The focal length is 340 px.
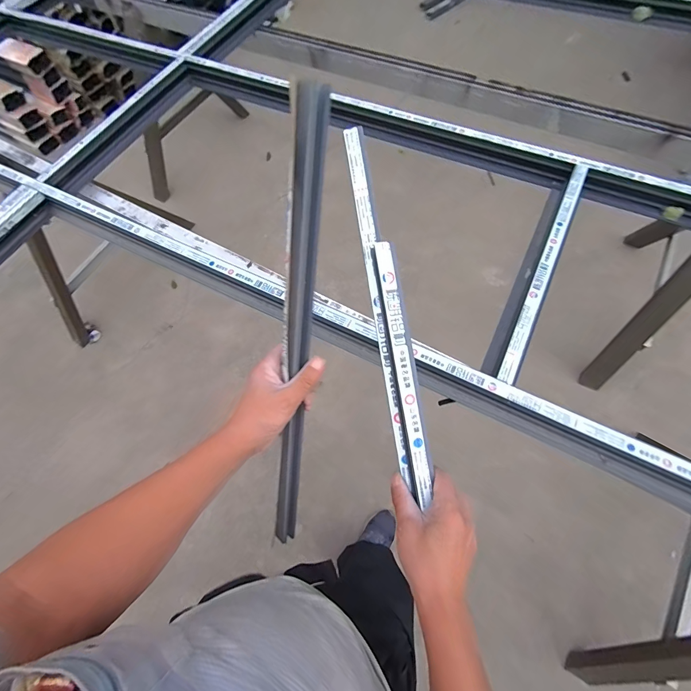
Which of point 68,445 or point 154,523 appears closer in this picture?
point 154,523

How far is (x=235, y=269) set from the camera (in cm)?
78.1

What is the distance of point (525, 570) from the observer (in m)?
1.23

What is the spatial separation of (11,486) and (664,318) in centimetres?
269.3

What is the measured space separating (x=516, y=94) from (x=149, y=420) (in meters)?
1.94

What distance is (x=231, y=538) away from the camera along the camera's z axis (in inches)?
52.27

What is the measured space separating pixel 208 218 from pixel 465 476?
1.90m

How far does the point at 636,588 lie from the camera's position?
3.927 ft

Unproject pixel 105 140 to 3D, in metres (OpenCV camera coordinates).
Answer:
(-0.732, -0.627, 1.048)

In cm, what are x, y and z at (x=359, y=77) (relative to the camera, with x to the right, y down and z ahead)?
(5.4, -102.3, 131.0)

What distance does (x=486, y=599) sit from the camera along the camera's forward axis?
4.046ft

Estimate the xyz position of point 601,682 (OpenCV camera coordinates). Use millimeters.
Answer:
(823, 1081, 1101)

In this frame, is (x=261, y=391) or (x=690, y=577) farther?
(x=690, y=577)

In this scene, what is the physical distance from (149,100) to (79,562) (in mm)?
1338

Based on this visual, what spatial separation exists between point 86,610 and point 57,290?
161.2cm

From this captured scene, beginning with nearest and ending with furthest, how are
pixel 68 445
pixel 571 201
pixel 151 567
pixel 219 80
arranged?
pixel 151 567 → pixel 571 201 → pixel 219 80 → pixel 68 445

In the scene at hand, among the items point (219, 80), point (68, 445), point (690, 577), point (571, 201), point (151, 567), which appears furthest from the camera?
point (68, 445)

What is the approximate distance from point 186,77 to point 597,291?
1916 millimetres

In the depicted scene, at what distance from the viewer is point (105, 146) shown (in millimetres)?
1046

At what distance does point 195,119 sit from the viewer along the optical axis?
2.05m

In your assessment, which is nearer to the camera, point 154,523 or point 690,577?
point 154,523

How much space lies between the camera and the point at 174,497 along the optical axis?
0.36 metres

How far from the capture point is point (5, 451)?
61.47 inches
